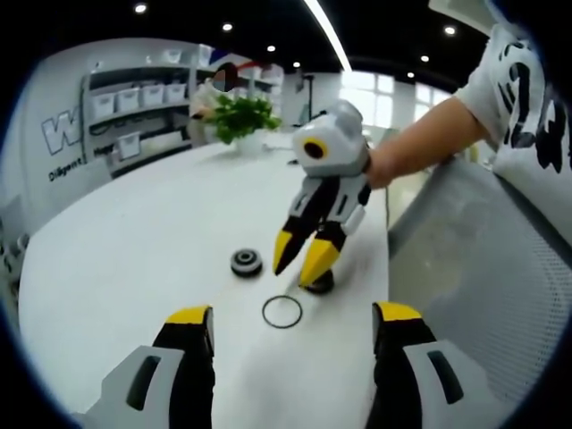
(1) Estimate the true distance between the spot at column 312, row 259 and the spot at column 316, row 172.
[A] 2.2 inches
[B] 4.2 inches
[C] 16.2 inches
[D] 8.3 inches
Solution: B
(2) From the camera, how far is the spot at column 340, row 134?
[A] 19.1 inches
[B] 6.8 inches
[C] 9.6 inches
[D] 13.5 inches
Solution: B
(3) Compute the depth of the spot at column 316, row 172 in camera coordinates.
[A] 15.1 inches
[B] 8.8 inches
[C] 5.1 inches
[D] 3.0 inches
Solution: B
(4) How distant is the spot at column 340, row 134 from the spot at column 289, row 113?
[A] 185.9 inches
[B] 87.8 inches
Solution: A
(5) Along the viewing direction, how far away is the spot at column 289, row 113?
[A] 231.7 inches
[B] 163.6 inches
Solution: B
